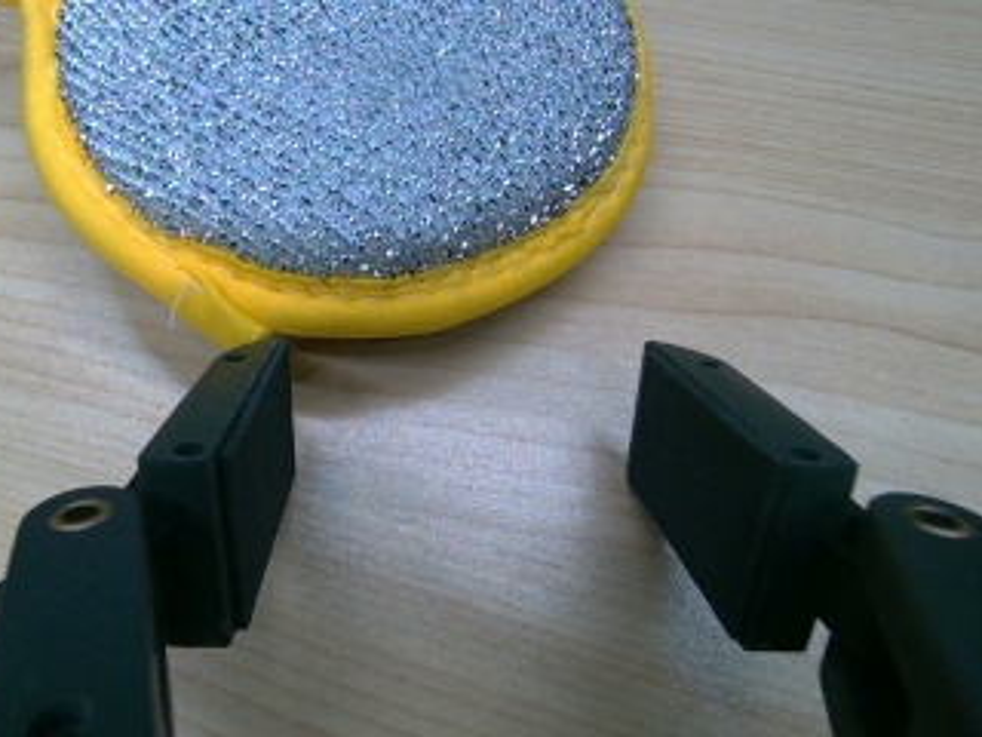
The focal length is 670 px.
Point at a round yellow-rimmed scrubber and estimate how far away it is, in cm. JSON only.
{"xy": [342, 167], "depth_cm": 11.0}
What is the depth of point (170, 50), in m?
0.118
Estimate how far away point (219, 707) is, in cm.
9.5
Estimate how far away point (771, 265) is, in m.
0.132
